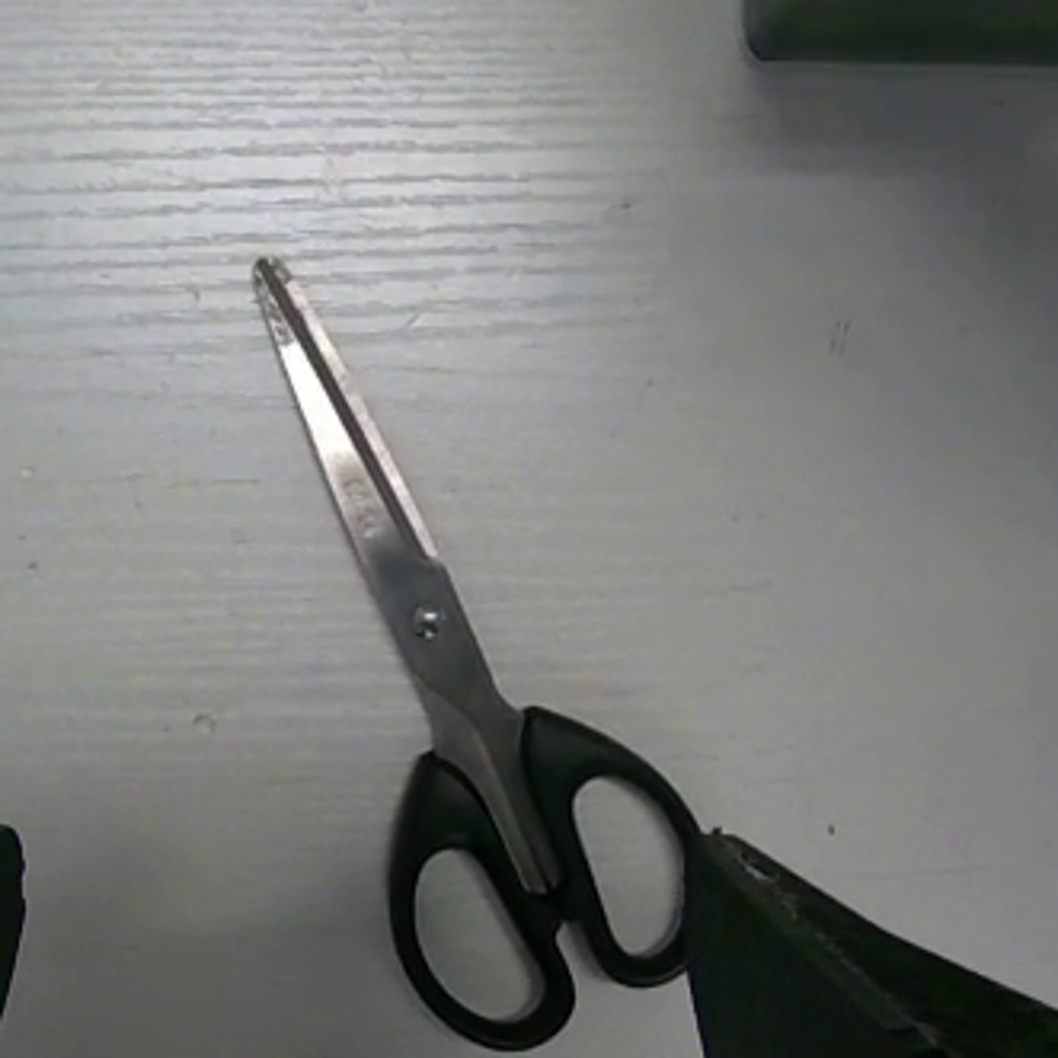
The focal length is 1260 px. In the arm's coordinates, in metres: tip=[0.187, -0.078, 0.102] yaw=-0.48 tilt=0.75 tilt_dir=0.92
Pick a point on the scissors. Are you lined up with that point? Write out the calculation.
Scissors: at (503, 771)
Going straight down, the gripper lands at: (294, 733)
Offset right in the picture ≈ 0.040 m
Offset up in the picture ≈ -0.008 m
Picture right, in the arm's axes = (cos(yaw), sin(yaw)) = (cos(-0.48), sin(-0.48)) = (0.887, -0.462)
Picture up, in the arm's axes = (-sin(yaw), cos(yaw)) = (0.462, 0.887)
Move = offset right · picture right + offset up · picture up = 0.040 · (0.887, -0.462) + (-0.008) · (0.462, 0.887) = (0.032, -0.026) m
Goal = tip + move = (0.187, -0.078) + (0.032, -0.026) = (0.219, -0.104) m
Length of the move = √(0.032² + (-0.026)²) = 0.041 m
Lined up (within 0.02 m)? 0.041 ≥ 0.02, so no
